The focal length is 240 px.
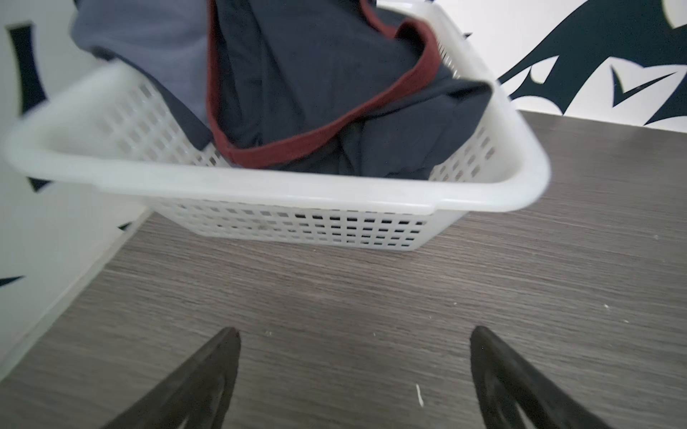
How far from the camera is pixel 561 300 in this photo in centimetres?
18.6

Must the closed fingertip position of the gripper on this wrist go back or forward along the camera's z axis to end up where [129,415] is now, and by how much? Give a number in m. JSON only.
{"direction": "back", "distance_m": 0.038}

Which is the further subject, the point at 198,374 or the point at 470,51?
the point at 470,51

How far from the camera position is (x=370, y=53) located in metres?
0.186

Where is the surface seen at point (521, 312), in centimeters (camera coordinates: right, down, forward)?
(13.0, 7.2, 17.8)

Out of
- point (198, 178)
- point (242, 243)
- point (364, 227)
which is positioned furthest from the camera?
point (242, 243)

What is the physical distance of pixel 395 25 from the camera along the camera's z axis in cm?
20.1

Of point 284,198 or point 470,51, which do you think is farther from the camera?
point 470,51

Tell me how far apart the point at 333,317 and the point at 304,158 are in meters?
0.116

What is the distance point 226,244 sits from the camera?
20.1 centimetres

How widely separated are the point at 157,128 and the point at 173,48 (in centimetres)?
5.6

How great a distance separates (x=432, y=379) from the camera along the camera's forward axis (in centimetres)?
14.9

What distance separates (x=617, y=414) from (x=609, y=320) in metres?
0.061

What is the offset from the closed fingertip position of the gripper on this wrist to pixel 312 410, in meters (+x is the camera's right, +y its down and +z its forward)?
(-0.020, 0.058, 0.042)

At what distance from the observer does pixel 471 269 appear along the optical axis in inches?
7.83

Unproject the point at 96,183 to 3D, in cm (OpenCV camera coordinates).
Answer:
(-11.1, -1.0, 10.6)

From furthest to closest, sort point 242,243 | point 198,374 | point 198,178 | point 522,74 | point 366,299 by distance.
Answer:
point 522,74, point 242,243, point 366,299, point 198,178, point 198,374

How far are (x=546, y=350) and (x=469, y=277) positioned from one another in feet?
0.201

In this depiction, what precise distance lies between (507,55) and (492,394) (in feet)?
1.446

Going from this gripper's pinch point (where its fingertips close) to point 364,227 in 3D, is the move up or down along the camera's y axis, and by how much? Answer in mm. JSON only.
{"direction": "up", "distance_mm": 39}

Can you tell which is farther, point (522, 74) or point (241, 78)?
point (522, 74)

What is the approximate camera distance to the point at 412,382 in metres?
0.148

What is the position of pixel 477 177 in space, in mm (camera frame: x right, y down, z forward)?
(83, -19, 152)

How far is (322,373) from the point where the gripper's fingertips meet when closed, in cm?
7.2

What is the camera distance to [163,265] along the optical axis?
18.8 cm

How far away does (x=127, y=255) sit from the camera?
7.56 inches

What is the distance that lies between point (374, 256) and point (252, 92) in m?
0.163
